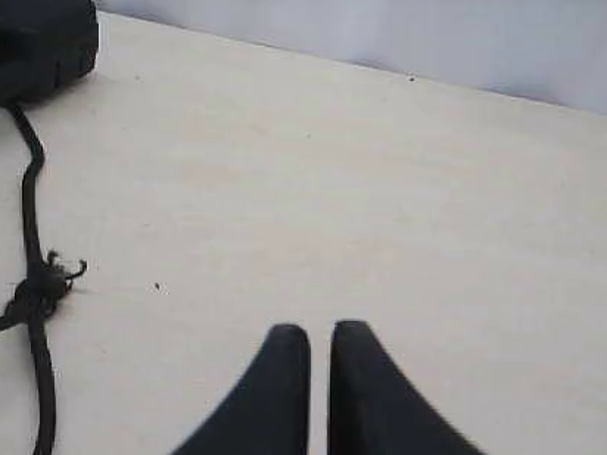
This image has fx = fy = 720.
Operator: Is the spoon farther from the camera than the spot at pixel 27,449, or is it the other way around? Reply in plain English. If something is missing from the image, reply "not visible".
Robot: not visible
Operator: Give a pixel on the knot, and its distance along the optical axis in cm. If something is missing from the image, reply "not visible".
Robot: 43,290, 37 cm
